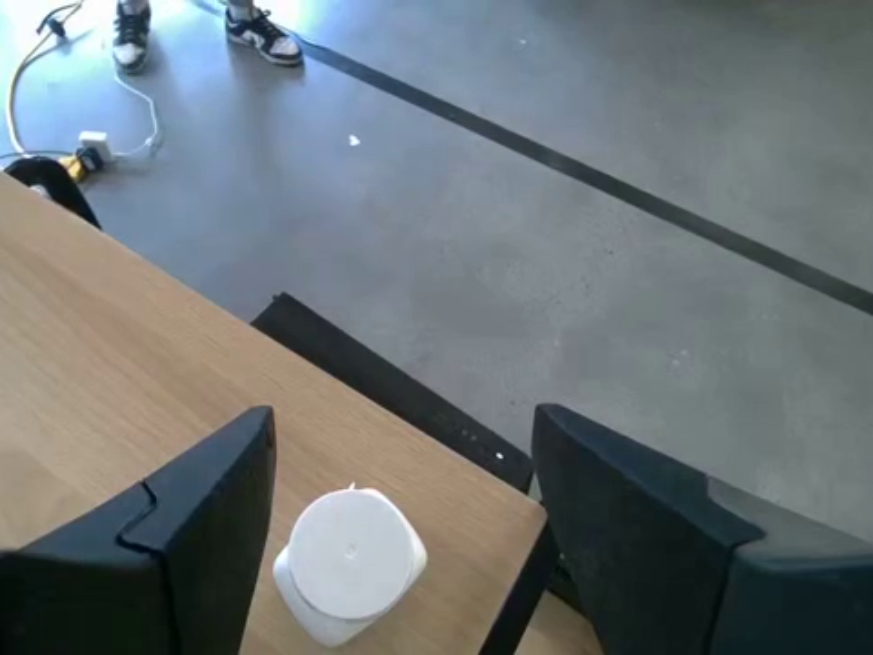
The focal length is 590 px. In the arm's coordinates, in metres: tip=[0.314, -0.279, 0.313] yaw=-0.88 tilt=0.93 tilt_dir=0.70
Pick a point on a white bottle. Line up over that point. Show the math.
White bottle: at (351, 561)
Where the gripper would land: (394, 540)
Offset right in the picture ~ -0.014 m
Offset up in the picture ~ -0.006 m
Picture right, in the arm's axes = (cos(yaw), sin(yaw)) = (cos(-0.88), sin(-0.88)) = (0.637, -0.771)
Picture up, in the arm's axes = (-sin(yaw), cos(yaw)) = (0.771, 0.637)
Move = offset right * picture right + offset up * picture up = -0.014 * (0.637, -0.771) + (-0.006) * (0.771, 0.637) = (-0.014, 0.007) m
Target = tip + move = (0.314, -0.279) + (-0.014, 0.007) = (0.300, -0.272) m
Distance to move = sqrt((-0.014)**2 + 0.007**2) = 0.016 m
Lined up before moving (within 0.02 m)? 0.016 < 0.02, so yes
